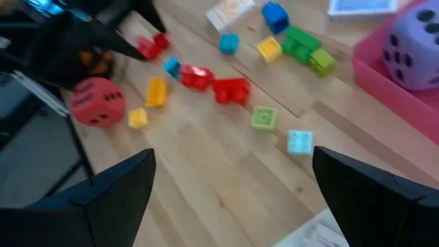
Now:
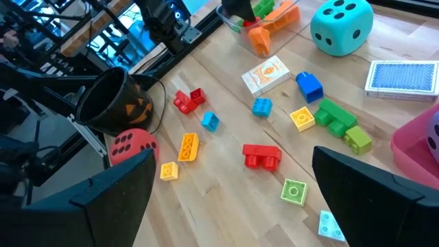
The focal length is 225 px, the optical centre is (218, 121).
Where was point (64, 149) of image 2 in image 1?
[16, 116]
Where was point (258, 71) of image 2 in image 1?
[222, 6]
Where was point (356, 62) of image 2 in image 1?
out of view
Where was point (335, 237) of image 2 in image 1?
[303, 151]
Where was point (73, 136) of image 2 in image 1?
[25, 99]
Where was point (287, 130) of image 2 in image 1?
[255, 63]
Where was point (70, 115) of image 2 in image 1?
[15, 72]
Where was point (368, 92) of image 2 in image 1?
[331, 18]
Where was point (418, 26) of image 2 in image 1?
out of view
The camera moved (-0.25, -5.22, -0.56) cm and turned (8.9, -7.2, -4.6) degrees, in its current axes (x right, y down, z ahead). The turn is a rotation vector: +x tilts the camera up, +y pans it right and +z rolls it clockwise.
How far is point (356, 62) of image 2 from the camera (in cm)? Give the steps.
In image 1: out of view, so can't triangulate
Depth by eye ≈ 42.5 cm
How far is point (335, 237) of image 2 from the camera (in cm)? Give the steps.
In image 1: (303, 151)
Lens distortion: small
Without the rotation = (303, 151) rotated by (-8.9, 7.2, 4.6) degrees = (337, 199)
Parallax in y = 199 − 237 = -38 px
Pixels from centre = 199 − 121 = 78 px
Depth = (focal length × move down − pixels from centre × move ahead) / parallax = (225 × (-5.22) − 78 × (-0.56)) / (-38) = (-1174.5 − (-43.68)) / (-38) = -1130.82 / (-38) = 29.8 cm
